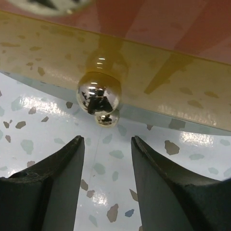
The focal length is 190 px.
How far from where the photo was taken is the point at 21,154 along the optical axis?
0.748 ft

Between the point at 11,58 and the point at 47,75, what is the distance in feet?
0.079

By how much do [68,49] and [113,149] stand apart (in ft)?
0.501

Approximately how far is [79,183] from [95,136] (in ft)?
0.331

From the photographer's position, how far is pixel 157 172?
0.080 meters

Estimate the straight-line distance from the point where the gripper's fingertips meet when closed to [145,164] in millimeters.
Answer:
55

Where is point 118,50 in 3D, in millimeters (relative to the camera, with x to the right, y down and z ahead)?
(1, -29, 85)

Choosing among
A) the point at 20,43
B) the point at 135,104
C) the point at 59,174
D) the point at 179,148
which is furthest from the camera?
the point at 179,148

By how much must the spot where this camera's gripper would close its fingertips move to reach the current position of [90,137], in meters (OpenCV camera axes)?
(-0.024, 0.007, 0.080)

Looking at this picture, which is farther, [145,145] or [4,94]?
[4,94]

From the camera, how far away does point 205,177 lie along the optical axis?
0.246 feet

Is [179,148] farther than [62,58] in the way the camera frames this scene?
Yes

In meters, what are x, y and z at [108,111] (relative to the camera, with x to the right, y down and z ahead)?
(-0.004, -0.002, 0.098)

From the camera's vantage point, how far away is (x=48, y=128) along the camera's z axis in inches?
9.14

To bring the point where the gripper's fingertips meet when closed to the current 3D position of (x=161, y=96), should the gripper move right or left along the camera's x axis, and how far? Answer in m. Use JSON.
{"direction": "right", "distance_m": 0.033}

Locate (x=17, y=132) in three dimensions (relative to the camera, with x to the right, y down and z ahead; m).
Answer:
(-0.124, 0.022, 0.233)

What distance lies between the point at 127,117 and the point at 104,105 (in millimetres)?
137

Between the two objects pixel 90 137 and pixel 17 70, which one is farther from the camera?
pixel 90 137

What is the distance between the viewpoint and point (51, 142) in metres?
0.229

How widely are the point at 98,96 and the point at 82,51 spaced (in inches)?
0.92

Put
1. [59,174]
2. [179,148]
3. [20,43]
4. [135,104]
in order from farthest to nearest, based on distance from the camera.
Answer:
[179,148], [135,104], [20,43], [59,174]

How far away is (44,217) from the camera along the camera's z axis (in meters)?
0.063

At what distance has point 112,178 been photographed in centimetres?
22.0

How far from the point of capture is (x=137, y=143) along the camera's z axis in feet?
0.427

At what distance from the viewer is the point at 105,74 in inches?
3.72

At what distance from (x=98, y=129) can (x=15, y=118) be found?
107 millimetres

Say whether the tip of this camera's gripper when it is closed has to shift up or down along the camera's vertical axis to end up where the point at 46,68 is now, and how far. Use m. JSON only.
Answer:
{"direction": "up", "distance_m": 0.049}
